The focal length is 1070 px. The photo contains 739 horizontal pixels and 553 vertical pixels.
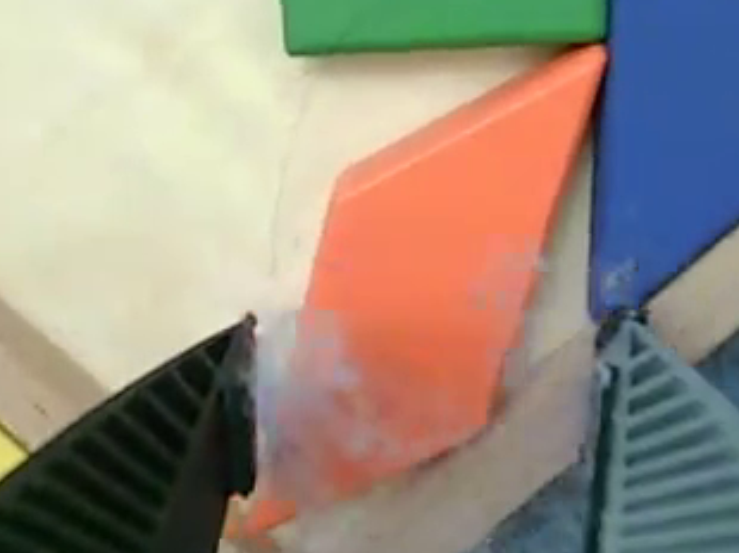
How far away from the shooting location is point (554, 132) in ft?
0.396

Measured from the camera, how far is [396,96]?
0.124 m

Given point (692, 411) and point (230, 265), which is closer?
point (692, 411)

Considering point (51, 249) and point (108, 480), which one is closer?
point (108, 480)

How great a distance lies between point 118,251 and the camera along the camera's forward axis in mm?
132

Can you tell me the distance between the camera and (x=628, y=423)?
107 millimetres

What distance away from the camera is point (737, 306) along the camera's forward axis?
0.128 meters

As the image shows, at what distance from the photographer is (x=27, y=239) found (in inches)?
5.18

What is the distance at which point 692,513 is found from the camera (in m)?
0.095

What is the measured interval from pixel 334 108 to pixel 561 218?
2.9 centimetres

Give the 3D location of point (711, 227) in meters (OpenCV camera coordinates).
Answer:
(0.039, -0.006, 0.125)

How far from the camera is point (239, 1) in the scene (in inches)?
4.76

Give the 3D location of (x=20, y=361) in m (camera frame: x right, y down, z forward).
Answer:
(-0.045, 0.011, 0.136)

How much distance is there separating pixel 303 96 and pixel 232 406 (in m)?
0.037

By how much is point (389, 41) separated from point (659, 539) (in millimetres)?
57

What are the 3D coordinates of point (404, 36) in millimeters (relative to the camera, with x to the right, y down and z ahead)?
(4, -26, 117)

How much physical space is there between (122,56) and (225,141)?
0.62 inches

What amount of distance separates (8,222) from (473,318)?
0.058 meters

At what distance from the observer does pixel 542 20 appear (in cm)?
11.6

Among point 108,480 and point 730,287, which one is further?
point 730,287
